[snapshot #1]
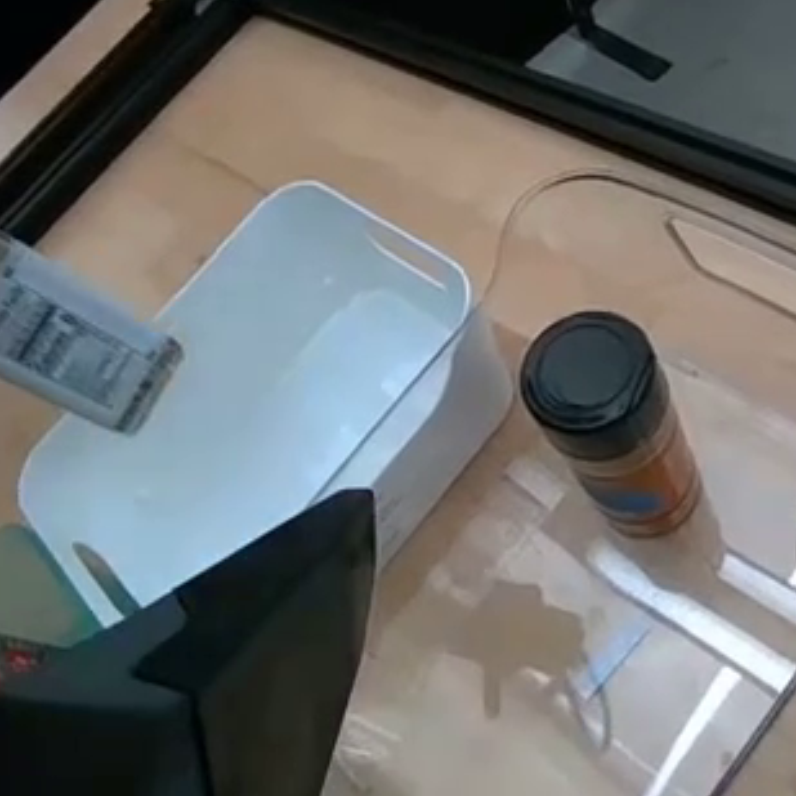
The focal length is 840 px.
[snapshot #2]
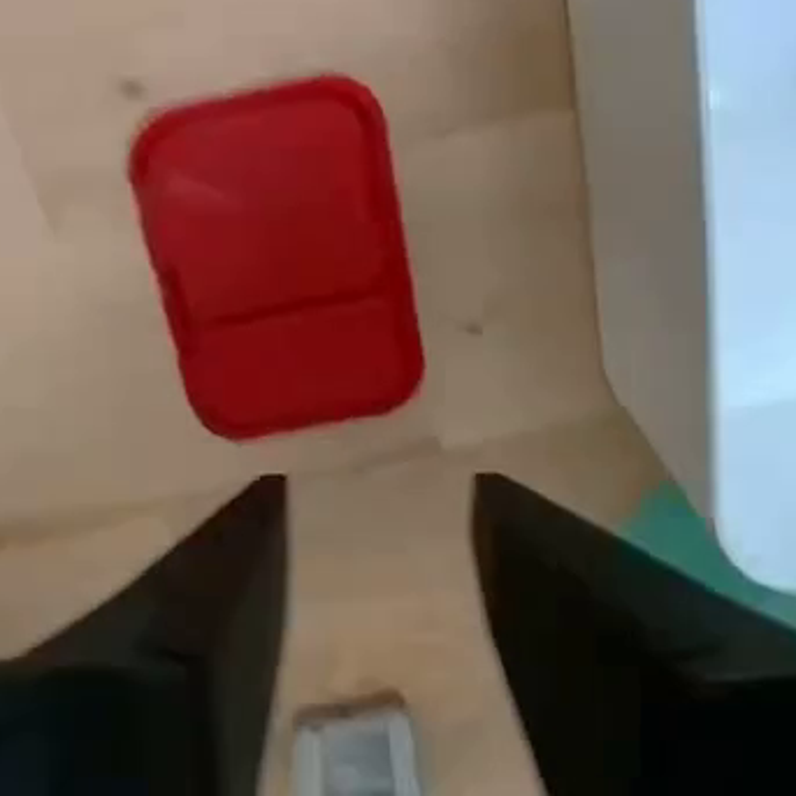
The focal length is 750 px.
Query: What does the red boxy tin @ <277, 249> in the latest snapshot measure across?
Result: Approximately 4.8 cm.
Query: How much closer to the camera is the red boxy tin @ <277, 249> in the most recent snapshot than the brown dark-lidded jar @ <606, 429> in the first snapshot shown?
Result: 11.9 cm.
